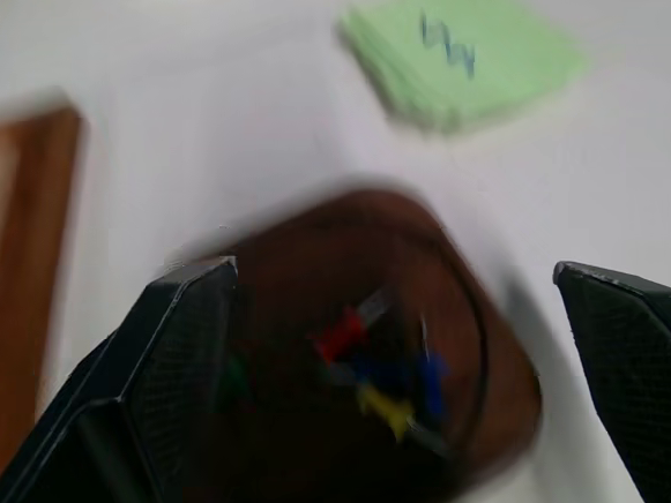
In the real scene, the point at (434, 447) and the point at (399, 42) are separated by 0.15 m, point to point.
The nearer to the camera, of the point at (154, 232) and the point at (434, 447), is the point at (434, 447).
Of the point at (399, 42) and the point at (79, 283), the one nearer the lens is the point at (79, 283).
